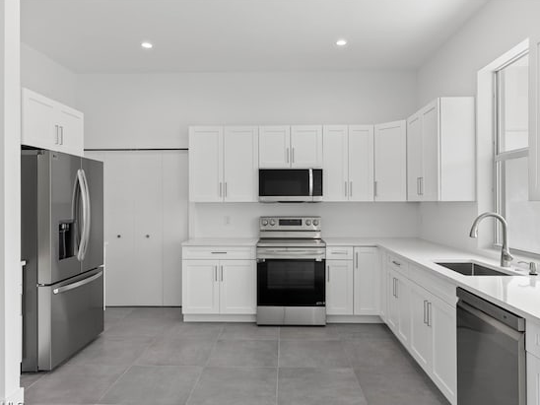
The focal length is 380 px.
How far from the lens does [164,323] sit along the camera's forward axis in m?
4.31

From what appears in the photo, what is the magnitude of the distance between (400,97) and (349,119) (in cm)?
71

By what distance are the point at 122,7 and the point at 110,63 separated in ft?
4.90

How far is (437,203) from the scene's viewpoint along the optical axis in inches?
165

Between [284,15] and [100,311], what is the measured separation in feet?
10.8

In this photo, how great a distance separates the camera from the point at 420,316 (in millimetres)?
2926

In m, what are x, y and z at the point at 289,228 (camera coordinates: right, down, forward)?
(0.23, 0.30, 4.55)

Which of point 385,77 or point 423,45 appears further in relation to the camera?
point 385,77

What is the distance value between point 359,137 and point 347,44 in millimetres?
1021

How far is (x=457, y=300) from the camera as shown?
7.39ft

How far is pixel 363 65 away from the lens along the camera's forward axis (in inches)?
182

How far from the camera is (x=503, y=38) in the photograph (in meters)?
2.91

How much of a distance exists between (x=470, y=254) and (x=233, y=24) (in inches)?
116

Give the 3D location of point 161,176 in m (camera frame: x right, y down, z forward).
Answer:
(-1.40, -0.33, 4.95)

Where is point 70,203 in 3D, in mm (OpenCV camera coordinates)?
(-1700, 9, 3289)

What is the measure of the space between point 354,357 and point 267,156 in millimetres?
2330

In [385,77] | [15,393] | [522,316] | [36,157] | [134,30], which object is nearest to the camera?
[522,316]

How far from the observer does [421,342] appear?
2.90 meters

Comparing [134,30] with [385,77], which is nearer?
[134,30]

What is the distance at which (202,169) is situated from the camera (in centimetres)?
451

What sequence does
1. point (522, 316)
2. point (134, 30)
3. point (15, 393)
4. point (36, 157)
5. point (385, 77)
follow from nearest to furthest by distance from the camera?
point (522, 316) < point (15, 393) < point (36, 157) < point (134, 30) < point (385, 77)

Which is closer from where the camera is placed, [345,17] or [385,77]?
[345,17]

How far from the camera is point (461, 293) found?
217 centimetres
